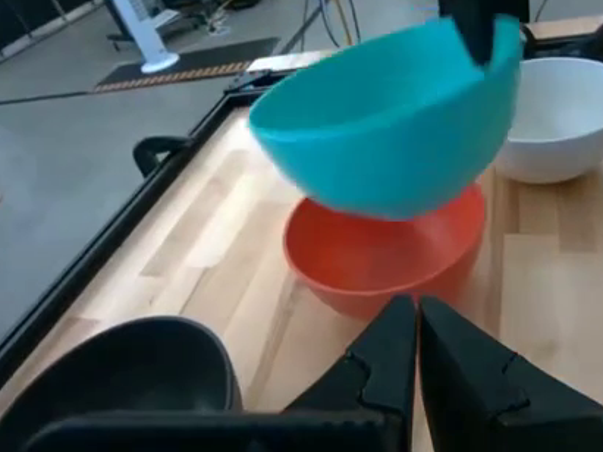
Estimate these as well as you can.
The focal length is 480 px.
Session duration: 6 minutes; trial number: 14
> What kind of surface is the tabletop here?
Light wood planks
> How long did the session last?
The session lasted 6 minutes.
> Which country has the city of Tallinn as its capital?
Estonia
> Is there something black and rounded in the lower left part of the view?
Yes, there is a black bowl-like object at the lower left.
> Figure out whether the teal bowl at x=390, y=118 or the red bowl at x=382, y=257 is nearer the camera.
The teal bowl
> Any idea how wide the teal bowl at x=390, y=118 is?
0.124m
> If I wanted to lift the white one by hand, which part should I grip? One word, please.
Rim
